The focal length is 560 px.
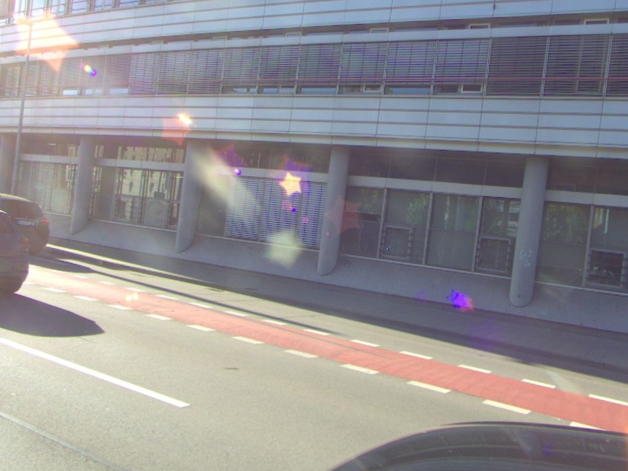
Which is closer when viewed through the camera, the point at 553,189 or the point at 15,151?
the point at 553,189

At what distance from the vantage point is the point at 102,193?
79.8 ft

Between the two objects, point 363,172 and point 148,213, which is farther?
point 148,213

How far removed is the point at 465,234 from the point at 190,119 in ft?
33.5

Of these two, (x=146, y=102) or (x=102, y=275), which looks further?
(x=146, y=102)

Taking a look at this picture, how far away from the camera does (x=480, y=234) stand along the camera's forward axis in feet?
53.3

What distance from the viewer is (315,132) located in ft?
57.5

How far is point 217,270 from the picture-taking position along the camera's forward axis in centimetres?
1964

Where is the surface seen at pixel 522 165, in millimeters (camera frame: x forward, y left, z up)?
(15836, -5954, 1919)

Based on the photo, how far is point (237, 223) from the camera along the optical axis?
66.5ft

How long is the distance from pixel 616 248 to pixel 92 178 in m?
19.9

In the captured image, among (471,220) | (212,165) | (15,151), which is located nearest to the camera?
(471,220)

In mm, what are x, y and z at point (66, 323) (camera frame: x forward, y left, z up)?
(8214, 3499, -1204)

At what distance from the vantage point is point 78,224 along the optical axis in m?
23.9

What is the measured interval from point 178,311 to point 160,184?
42.2 feet

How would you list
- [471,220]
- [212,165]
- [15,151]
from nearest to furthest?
[471,220], [212,165], [15,151]

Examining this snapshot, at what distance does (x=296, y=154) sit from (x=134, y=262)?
6.44 m

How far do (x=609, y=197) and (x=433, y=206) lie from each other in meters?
4.88

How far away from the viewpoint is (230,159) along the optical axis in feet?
68.2

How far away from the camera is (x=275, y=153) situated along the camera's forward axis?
19829mm

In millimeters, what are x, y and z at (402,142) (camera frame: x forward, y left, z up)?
(16302, -2571, 2590)

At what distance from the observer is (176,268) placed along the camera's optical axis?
18792 mm

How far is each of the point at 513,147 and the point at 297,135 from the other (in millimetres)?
6611
